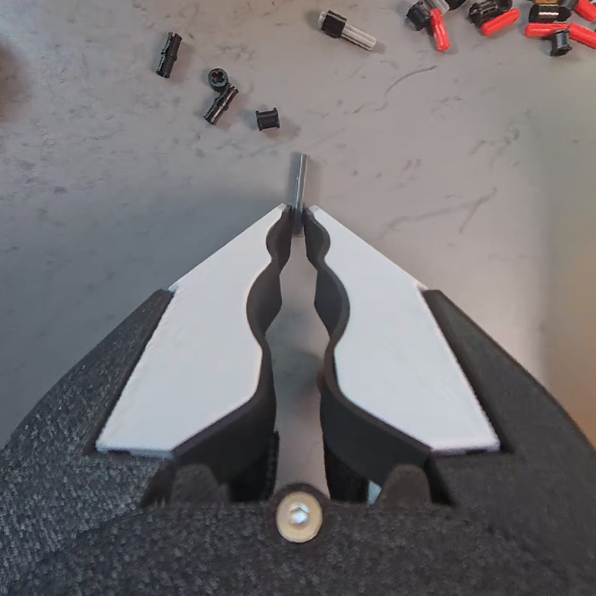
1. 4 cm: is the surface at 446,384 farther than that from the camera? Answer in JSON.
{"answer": true}
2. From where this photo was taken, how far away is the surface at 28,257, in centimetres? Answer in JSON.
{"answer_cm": 15}
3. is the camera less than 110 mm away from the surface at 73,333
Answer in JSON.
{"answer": false}
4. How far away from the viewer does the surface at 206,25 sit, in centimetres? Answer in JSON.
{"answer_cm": 15}
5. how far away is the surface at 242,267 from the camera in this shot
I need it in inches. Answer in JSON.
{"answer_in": 4}
